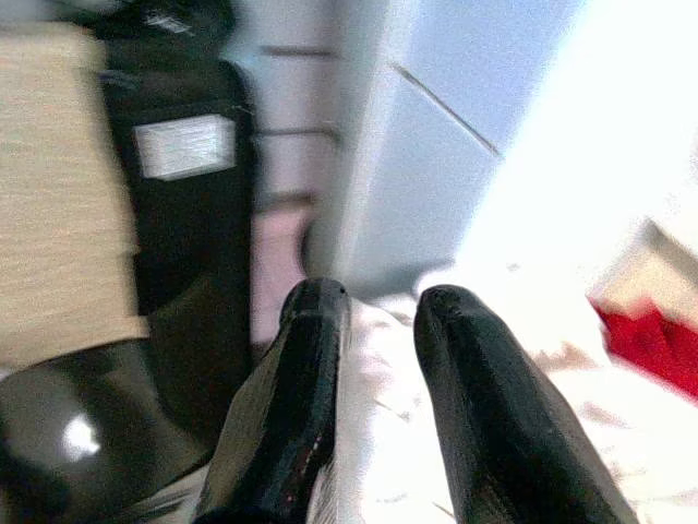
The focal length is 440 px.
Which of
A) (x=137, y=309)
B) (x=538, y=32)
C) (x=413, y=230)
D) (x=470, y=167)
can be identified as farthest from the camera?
(x=137, y=309)

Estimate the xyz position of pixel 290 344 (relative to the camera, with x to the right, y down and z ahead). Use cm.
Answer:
(-0.9, 1.4, 7.1)

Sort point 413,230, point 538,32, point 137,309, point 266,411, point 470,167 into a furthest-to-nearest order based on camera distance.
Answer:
point 137,309
point 413,230
point 470,167
point 538,32
point 266,411

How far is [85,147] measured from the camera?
0.943ft

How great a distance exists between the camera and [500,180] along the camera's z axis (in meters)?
0.242

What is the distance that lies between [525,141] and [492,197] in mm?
36

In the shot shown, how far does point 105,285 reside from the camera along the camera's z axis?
35.7 cm

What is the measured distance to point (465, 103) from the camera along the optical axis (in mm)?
248

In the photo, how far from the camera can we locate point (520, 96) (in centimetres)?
21.4

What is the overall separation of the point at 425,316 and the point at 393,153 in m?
0.248

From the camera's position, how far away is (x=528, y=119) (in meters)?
0.215

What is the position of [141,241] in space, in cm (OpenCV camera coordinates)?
(-16.7, -1.2, 35.2)

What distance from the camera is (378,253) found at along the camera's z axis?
0.372 meters

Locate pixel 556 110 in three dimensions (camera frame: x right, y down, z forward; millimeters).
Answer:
(100, -70, 211)

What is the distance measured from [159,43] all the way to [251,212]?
153 millimetres

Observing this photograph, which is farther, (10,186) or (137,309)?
(137,309)

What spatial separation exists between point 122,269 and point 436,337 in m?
0.341

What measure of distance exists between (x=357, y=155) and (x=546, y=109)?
0.173 m

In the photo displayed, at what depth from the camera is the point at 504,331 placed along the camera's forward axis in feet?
0.247

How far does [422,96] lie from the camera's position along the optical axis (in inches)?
11.01

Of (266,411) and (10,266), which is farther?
(10,266)

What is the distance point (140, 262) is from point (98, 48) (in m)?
0.167
